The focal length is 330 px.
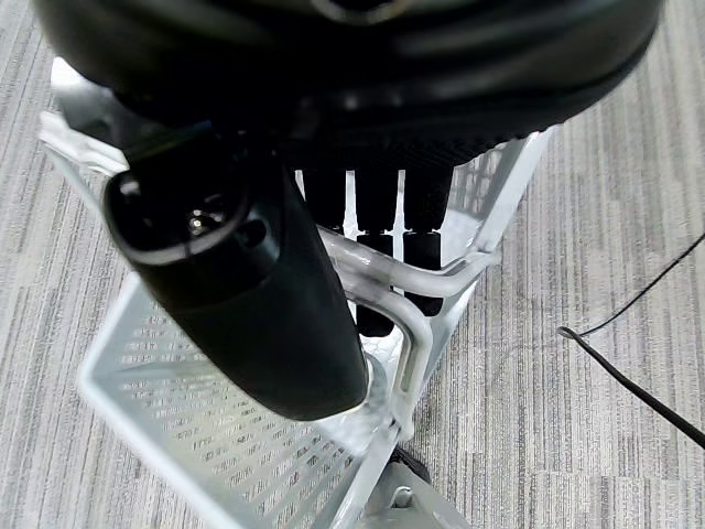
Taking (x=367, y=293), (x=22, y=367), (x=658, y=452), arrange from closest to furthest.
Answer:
(x=367, y=293) → (x=658, y=452) → (x=22, y=367)

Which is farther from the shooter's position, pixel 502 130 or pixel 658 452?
pixel 658 452

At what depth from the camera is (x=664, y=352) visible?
0.570m

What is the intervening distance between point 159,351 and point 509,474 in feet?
1.837

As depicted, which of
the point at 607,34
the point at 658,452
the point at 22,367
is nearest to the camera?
the point at 607,34

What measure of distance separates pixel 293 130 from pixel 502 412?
0.630 meters

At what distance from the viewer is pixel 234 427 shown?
302mm

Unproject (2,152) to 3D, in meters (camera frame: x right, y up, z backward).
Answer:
(-0.759, 0.265, -0.710)

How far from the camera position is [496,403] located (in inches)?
22.31

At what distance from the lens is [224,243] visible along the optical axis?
0.053 metres

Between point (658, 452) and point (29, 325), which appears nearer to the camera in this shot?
point (658, 452)

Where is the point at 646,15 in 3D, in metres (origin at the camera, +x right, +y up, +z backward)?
(0.049, 0.043, -0.053)

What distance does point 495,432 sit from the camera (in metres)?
0.558

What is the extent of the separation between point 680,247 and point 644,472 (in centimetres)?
39.9

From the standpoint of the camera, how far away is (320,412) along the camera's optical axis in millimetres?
84

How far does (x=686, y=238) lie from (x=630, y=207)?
0.371 ft

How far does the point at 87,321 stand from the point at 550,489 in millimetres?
874

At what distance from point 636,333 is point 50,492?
1.069m

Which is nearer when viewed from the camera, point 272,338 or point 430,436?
point 272,338

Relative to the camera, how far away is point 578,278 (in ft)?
1.968

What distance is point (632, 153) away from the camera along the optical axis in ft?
2.095

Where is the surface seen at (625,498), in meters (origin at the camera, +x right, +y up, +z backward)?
(0.444, -0.364, -0.531)

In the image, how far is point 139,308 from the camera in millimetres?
313
